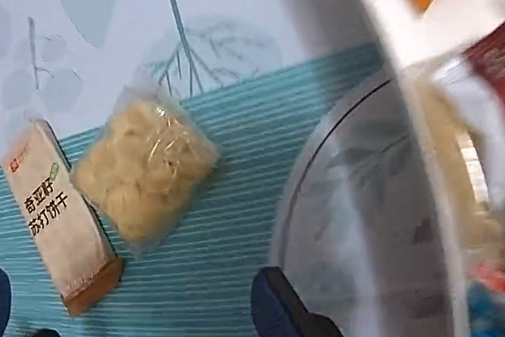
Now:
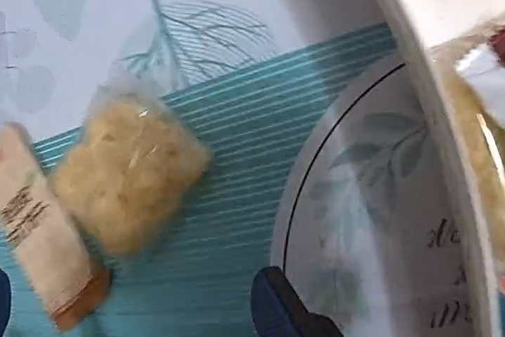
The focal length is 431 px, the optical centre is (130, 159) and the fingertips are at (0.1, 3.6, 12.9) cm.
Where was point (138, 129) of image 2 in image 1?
[157, 127]
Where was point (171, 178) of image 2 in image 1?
[184, 172]
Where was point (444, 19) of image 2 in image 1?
[430, 40]
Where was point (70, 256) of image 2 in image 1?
[85, 245]
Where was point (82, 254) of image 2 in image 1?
[97, 241]
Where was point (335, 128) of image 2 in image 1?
[331, 134]
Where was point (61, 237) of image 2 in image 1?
[78, 226]
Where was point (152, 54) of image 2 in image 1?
[172, 62]
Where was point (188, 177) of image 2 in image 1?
[199, 172]
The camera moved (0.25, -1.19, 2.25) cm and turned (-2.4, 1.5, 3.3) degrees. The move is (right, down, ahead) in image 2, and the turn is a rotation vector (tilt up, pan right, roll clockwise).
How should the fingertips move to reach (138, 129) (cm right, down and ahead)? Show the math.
Same point in image 1: (157, 127)
Lens distortion: small
With the camera's turn undone = (157, 127) rotated by (2.4, -1.5, -3.3) degrees = (143, 108)
Parallax in y = 108 − 129 = -21 px
Pixels from centre = 108 − 159 = -51 px
Depth = (focal length × move down − pixels from centre × move ahead) / parallax = (431 × (-1.19) − (-51) × 2.25) / (-21) = (-512.89 − (-114.75)) / (-21) = -398.14 / (-21) = 19.0 cm
Right of the camera = (x − centre x) × depth / focal length = (138 − 130) × 19.0 / 431 = 0.4 cm
Down from the camera = (y − centre y) × depth / focal length = (129 − 159) × 19.0 / 431 = -1.3 cm
Offset = (right, down, depth) − fingertips = (0.4, -1.3, 19.0) − (0.1, 3.6, 12.9) = (0.3, -4.9, 6.1) cm
Between the fingers? no
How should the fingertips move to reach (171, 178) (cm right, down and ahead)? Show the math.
Same point in image 1: (184, 172)
Lens distortion: small
With the camera's turn undone = (184, 172) rotated by (2.4, -1.5, -3.3) degrees = (173, 151)
Parallax in y = 151 − 178 = -27 px
Pixels from centre = 151 − 159 = -8 px
Depth = (focal length × move down − pixels from centre × move ahead) / parallax = (431 × (-1.19) − (-8) × 2.25) / (-27) = (-512.89 − (-18)) / (-27) = -494.89 / (-27) = 18.3 cm
Right of the camera = (x − centre x) × depth / focal length = (171 − 130) × 18.3 / 431 = 1.7 cm
Down from the camera = (y − centre y) × depth / focal length = (178 − 159) × 18.3 / 431 = 0.8 cm
Offset = (right, down, depth) − fingertips = (1.7, 0.8, 18.3) − (0.1, 3.6, 12.9) = (1.6, -2.8, 5.4) cm
Between the fingers? no
